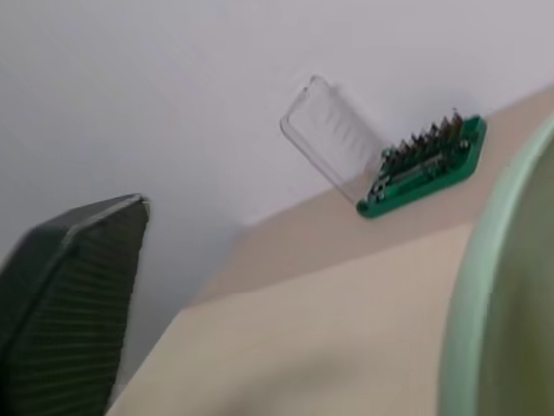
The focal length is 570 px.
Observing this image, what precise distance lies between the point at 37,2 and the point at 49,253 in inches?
35.73

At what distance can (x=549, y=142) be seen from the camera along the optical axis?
11.6 cm

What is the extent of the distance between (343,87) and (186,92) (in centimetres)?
25.2

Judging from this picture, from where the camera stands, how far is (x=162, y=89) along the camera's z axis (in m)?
0.852

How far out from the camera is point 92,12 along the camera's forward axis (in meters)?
0.816

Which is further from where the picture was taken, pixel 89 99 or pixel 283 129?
pixel 89 99

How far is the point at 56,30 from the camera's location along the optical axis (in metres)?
0.871

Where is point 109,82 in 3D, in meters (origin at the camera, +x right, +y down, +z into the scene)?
(-0.265, -0.200, 0.893)

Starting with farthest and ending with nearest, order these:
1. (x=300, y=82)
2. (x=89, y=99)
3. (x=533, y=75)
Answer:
1. (x=89, y=99)
2. (x=300, y=82)
3. (x=533, y=75)

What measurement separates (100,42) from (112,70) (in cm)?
4.8

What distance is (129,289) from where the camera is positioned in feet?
0.298

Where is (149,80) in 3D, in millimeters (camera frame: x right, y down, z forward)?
(-193, -193, 853)

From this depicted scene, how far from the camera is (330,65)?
70.0 centimetres

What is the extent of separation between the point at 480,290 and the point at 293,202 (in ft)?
2.599

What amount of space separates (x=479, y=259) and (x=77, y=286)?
6.2cm

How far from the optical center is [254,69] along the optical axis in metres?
0.757

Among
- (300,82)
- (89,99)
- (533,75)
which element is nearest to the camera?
(533,75)

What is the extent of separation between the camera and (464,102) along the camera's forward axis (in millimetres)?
645

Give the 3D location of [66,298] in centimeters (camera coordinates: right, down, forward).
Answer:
(-2.5, 1.1, 7.0)

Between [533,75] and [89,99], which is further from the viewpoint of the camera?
[89,99]

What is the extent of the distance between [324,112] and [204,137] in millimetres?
249

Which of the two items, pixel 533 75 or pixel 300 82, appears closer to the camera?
pixel 533 75

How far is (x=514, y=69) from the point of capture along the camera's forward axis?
0.590m
